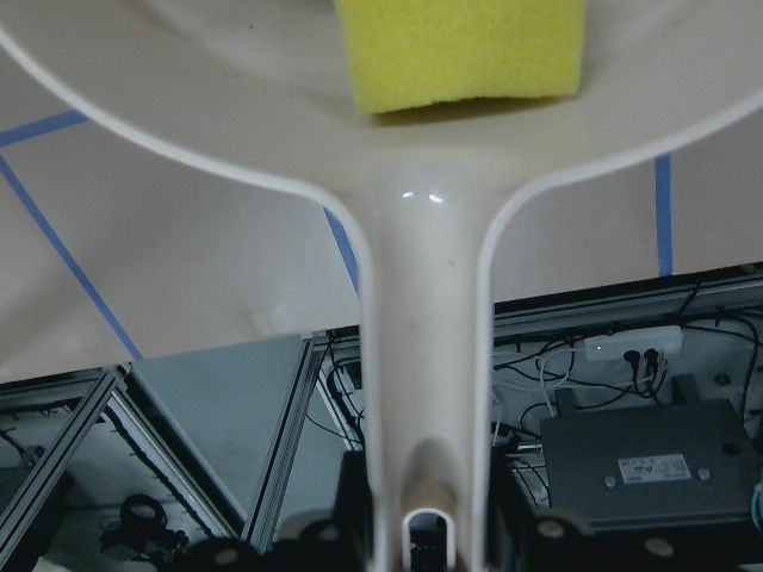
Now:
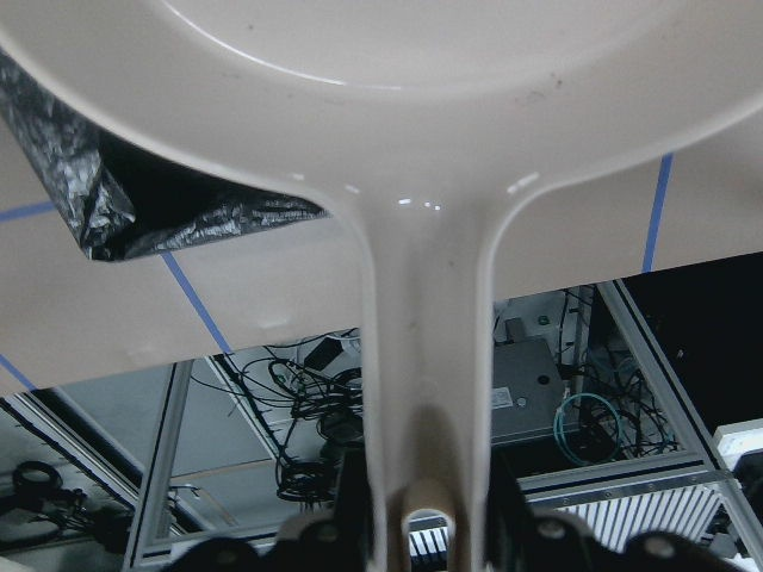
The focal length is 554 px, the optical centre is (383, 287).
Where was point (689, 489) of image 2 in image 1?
out of view
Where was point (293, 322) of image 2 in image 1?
hidden
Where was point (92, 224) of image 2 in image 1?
out of view
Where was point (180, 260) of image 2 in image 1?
hidden
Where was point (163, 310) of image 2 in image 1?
[301, 252]
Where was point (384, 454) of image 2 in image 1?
moved
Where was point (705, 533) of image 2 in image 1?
out of view
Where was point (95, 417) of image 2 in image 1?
[206, 454]
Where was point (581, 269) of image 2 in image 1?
out of view
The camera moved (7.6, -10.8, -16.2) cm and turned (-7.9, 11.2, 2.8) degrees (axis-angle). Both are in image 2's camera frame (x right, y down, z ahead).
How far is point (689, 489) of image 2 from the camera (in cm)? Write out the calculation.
Match in image 1: out of view, so can't triangulate
Depth by eye: about 101.3 cm
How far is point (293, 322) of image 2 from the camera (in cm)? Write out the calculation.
Match in image 1: hidden, so can't triangulate
Depth by eye: about 61.5 cm
